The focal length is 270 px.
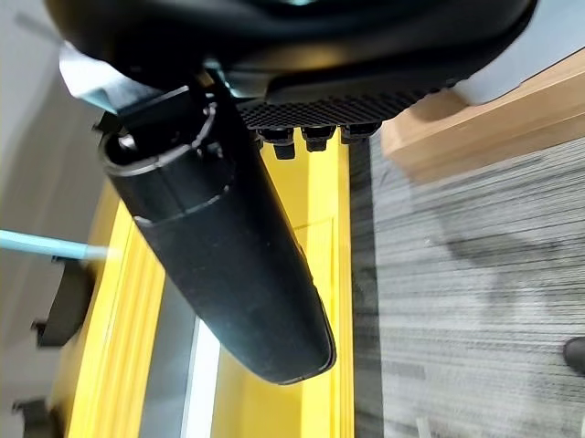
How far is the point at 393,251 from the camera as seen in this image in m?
0.711

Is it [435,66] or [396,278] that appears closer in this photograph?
[435,66]

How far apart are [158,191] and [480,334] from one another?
2.149 ft

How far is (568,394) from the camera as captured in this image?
1.403 feet

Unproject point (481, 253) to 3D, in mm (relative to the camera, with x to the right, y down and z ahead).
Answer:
(391, 60, 569)

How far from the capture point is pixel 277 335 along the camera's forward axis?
93 mm

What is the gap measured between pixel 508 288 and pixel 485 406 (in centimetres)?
21.9

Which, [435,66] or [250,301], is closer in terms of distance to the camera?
[435,66]

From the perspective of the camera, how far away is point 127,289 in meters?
0.345

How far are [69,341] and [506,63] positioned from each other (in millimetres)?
813

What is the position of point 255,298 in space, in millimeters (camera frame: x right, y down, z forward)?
(-11, 22, 83)

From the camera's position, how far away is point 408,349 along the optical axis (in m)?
0.622

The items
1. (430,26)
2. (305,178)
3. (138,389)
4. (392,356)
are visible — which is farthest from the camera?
(305,178)

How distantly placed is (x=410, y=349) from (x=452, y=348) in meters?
0.087

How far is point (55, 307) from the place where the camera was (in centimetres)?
41.7

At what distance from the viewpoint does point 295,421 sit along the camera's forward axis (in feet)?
1.811

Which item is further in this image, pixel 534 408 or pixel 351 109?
pixel 534 408

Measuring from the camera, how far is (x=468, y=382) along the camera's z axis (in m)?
0.527

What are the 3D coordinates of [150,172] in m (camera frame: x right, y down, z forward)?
(-0.031, -0.011, 0.062)

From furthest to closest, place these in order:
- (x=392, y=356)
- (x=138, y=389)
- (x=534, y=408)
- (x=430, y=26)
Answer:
(x=392, y=356)
(x=534, y=408)
(x=138, y=389)
(x=430, y=26)

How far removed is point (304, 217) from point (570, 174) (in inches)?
20.56

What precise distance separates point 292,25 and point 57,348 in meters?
0.582

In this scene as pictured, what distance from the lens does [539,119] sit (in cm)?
46.1
